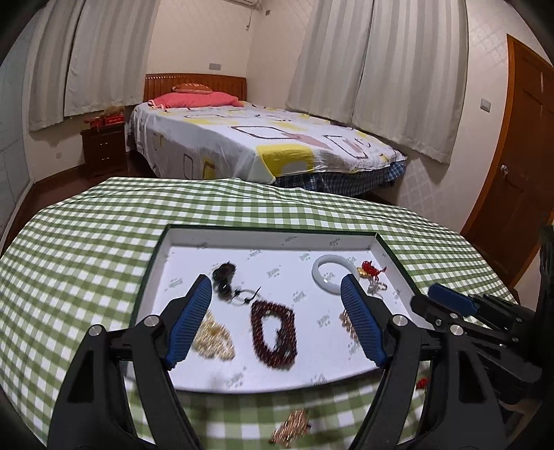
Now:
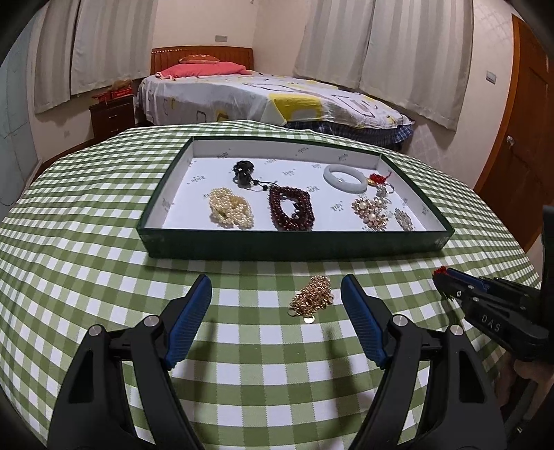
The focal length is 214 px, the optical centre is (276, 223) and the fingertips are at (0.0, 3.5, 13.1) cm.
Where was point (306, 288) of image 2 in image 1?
[285, 424]
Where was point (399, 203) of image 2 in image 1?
[391, 297]
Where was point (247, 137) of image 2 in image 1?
[228, 228]
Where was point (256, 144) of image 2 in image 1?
[239, 235]
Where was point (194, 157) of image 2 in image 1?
[171, 246]
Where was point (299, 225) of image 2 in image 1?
[281, 360]
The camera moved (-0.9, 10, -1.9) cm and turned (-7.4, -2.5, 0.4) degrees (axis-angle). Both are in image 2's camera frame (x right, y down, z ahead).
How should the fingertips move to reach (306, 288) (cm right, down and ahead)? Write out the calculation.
Match in image 1: (285, 424)
Lens distortion: too large to triangulate
Depth by eye ≈ 15.0 cm
Right of the camera ≈ 2.2 cm
Down from the camera ≈ 4.7 cm
From the fingertips = (right, down, depth) - fingertips = (2.2, 4.7, 15.0) - (0.0, 3.5, 13.1) = (2.2, 1.2, 1.9) cm
Would closing now pinch that exact spot? no
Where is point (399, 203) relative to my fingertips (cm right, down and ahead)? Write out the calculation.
Match in image 1: (391, 297)
Lens distortion: too large to triangulate
Depth by eye ≈ 28.2 cm
Right of the camera ≈ 18.3 cm
Down from the camera ≈ -3.0 cm
From the fingertips = (right, down, depth) - fingertips = (18.3, -3.0, 28.2) - (0.0, 3.5, 13.1) = (18.3, -6.5, 15.1) cm
Would closing now pinch that exact spot? no
